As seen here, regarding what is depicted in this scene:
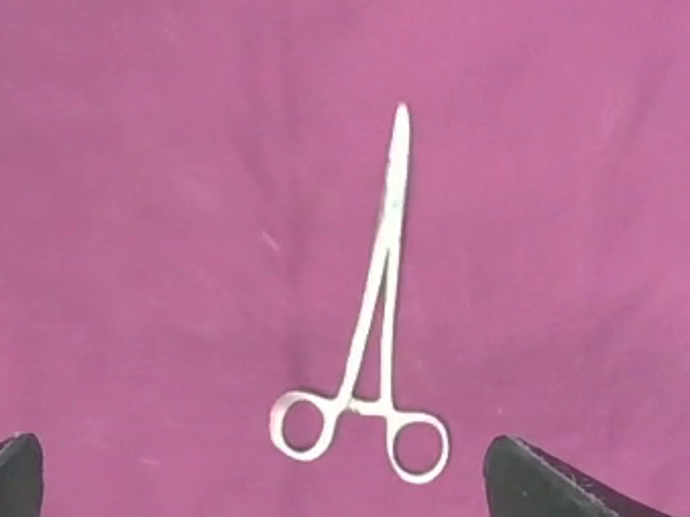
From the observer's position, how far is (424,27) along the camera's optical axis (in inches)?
11.67

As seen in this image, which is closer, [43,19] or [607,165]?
[607,165]

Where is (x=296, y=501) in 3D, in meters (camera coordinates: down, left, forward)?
(0.103, 0.021, 0.332)

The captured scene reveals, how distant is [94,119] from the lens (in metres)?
0.32

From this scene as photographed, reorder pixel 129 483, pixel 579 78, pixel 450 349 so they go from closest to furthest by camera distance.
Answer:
pixel 579 78 < pixel 450 349 < pixel 129 483

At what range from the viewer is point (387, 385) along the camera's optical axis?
31.6 cm

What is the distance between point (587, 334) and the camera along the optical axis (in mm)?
302

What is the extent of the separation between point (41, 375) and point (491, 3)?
0.24m

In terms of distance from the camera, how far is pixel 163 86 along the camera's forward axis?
316 mm

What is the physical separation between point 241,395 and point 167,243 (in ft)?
0.23

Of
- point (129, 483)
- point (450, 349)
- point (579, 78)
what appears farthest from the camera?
point (129, 483)

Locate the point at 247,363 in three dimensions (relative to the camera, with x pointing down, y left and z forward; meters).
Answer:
(0.043, 0.040, 0.327)

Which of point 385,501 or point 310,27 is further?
point 385,501

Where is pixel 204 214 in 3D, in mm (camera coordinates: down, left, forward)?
(-17, 56, 321)

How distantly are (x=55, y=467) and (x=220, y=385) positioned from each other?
94mm

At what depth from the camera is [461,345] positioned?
12.22 inches

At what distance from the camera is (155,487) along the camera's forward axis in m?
0.34

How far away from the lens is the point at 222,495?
1.109 ft

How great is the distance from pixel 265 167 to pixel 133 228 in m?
0.06

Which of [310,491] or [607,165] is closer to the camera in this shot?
[607,165]

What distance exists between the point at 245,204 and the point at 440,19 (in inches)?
3.83

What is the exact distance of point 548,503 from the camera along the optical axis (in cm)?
11.6

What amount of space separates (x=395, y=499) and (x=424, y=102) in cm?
15.6
